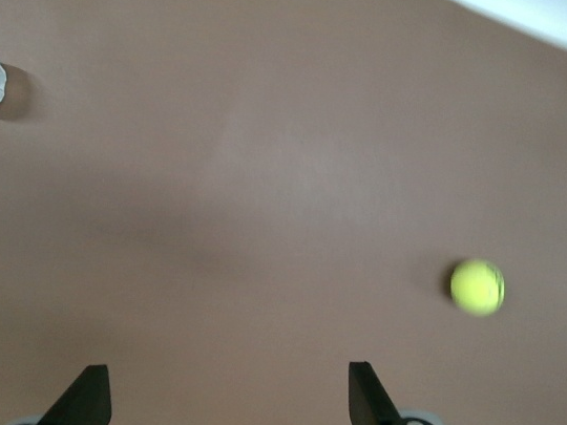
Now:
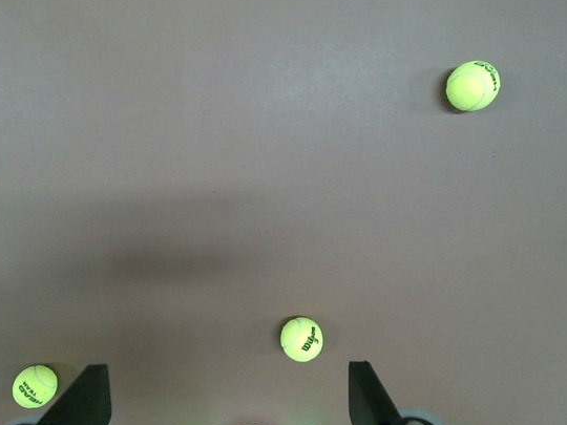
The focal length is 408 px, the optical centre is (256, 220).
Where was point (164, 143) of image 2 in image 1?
[162, 220]
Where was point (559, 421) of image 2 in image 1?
out of view
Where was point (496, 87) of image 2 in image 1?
[498, 298]
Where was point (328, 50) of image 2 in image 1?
[355, 198]
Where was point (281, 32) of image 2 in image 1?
[318, 163]
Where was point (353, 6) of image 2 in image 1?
[392, 168]
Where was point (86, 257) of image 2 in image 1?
[29, 302]
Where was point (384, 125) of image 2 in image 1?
[382, 287]
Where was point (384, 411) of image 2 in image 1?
on the gripper
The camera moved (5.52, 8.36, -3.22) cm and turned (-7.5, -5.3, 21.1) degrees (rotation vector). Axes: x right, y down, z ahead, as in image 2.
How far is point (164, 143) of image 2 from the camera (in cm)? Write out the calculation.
In image 1: (162, 220)
Lens distortion: small
Without the rotation = (162, 220) rotated by (7.5, 5.3, -21.1) degrees = (197, 195)
Parallax in y = 195 - 143 = 52 px
Pixels from centre = 195 - 220 = -25 px
Depth = (focal length · move down - pixels from centre · move ahead) / parallax = (408 · 8.36 - (-25) · (-3.22)) / 52 = (3410.88 - 80.5) / 52 = 3330.38 / 52 = 64.0 cm
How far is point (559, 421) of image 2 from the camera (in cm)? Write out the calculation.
In image 1: out of view, so can't triangulate
Depth ≈ 72.1 cm
